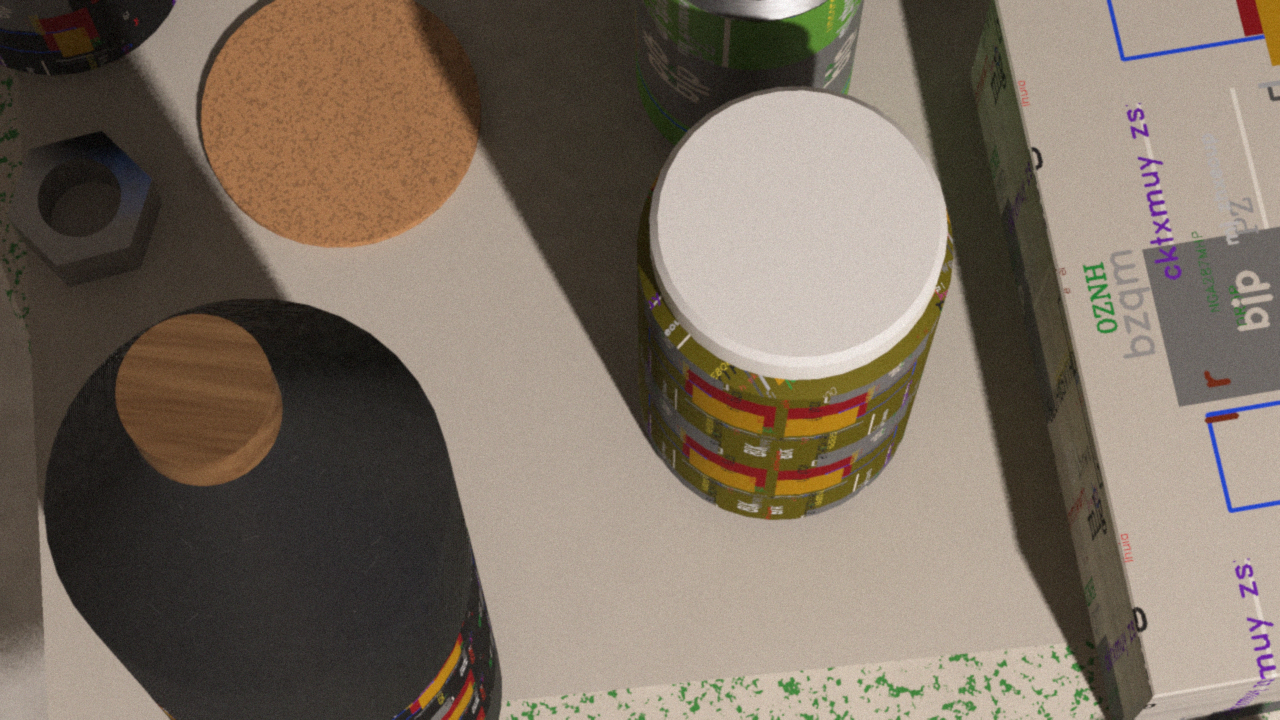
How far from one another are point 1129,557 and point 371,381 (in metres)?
0.27

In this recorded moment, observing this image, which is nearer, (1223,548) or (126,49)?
(1223,548)

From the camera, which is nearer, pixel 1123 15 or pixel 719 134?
pixel 719 134

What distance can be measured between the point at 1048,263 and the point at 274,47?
0.824 ft

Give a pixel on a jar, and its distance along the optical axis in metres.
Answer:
(788, 299), 0.738 metres

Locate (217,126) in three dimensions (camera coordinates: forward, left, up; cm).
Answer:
(91.0, 13.0, 7.2)

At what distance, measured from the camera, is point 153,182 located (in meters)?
0.89

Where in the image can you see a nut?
(67,173)

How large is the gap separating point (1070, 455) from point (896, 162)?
14.5 cm

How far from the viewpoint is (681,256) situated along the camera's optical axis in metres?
0.74

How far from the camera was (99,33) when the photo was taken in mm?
893

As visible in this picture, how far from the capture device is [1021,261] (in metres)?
0.88

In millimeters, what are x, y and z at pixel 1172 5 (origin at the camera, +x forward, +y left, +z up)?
(854, -153, 102)

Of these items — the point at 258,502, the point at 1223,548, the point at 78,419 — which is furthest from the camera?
the point at 1223,548

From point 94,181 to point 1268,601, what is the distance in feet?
1.22

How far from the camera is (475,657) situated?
0.76 m

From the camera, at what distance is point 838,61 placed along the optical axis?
854mm

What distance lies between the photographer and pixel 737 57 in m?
0.82

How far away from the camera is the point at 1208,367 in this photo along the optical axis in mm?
823
